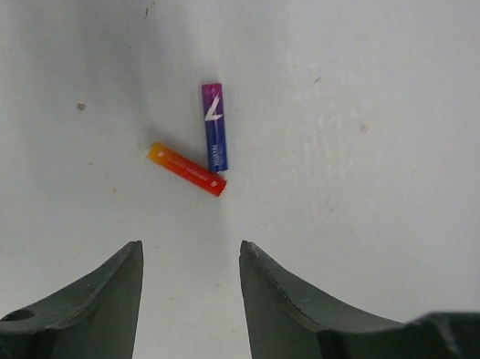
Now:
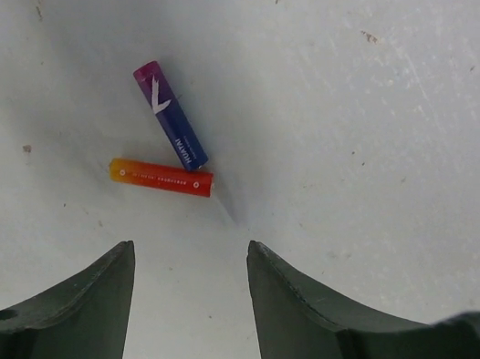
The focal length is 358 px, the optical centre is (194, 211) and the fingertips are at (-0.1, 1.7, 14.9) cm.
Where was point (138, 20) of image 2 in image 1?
[219, 50]
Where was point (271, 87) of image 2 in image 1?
[291, 134]
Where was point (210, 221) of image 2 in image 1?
[211, 216]
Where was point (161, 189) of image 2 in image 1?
[185, 178]
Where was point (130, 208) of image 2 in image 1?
[151, 185]
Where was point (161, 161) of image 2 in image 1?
[191, 157]
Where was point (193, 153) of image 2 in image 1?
[221, 159]
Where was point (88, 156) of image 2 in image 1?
[133, 132]
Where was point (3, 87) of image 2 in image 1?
[86, 52]
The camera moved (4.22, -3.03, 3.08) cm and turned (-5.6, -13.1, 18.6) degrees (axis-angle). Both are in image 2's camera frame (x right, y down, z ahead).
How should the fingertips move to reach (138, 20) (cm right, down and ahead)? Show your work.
Match in image 1: (219, 50)
Lens distortion: small
Without the rotation = (219, 50) rotated by (5.6, 13.1, -18.6) degrees = (242, -12)
Parallax in x = 242 − 138 = 104 px
Pixels from centre = 242 − 194 = 48 px
Depth = (focal length × move right − pixels from centre × move ahead) ÷ parallax = (358 × 4.22 − 48 × 3.08) ÷ 104 = (1510.76 − 147.84) ÷ 104 = 1362.92 ÷ 104 = 13.1 cm
Right of the camera = (x − centre x) × depth ÷ focal length = (138 − 194) × 13.1 ÷ 358 = -2.0 cm
Down from the camera = (y − centre y) × depth ÷ focal length = (20 − 211) × 13.1 ÷ 358 = -7.0 cm
Offset = (right, down, depth) − fingertips = (-2.0, -7.0, 13.1) − (-0.1, 1.7, 14.9) = (-1.9, -8.7, -1.8) cm
Would closing now pinch that exact spot? no
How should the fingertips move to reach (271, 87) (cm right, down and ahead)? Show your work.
Match in image 1: (291, 134)
Lens distortion: small
Without the rotation = (291, 134) rotated by (5.6, 13.1, -18.6) degrees = (349, 44)
Parallax in x = 349 − 271 = 78 px
Pixels from centre = 349 − 194 = 155 px
Depth = (focal length × move right − pixels from centre × move ahead) ÷ parallax = (358 × 4.22 − 155 × 3.08) ÷ 78 = (1510.76 − 477.4) ÷ 78 = 1033.36 ÷ 78 = 13.2 cm
Right of the camera = (x − centre x) × depth ÷ focal length = (271 − 194) × 13.2 ÷ 358 = 2.8 cm
Down from the camera = (y − centre y) × depth ÷ focal length = (87 − 211) × 13.2 ÷ 358 = -4.6 cm
Offset = (right, down, depth) − fingertips = (2.8, -4.6, 13.2) − (-0.1, 1.7, 14.9) = (2.9, -6.3, -1.7) cm
Would closing now pinch that exact spot? no
